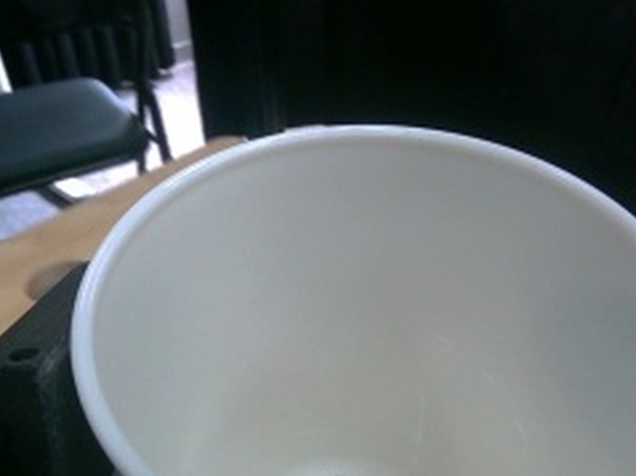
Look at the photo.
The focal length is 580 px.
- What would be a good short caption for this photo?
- A close-up look into an empty white cup, with a dark chair in the background.
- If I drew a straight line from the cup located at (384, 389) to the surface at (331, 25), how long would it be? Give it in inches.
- ~55.8 inches
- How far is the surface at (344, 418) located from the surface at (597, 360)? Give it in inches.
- ~2.5 inches
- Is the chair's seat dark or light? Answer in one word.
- Dark
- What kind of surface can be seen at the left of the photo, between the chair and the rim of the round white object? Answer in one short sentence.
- It is a light brown, wood-coloured surface, like a tabletop.
